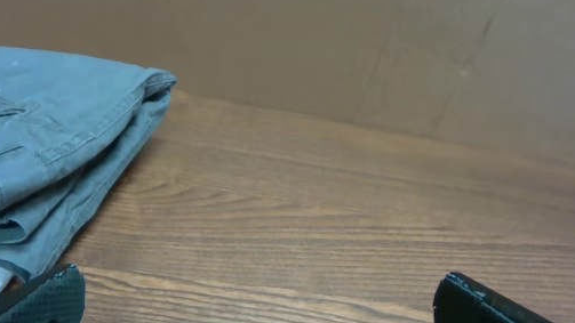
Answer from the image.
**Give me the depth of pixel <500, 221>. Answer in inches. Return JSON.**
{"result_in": 19.3}

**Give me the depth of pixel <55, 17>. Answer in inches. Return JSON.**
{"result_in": 20.1}

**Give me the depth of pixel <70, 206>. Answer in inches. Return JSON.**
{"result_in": 10.3}

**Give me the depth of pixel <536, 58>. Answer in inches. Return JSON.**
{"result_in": 24.0}

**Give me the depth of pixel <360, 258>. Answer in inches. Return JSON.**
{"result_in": 14.3}

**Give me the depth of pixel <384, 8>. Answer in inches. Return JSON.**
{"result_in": 21.5}

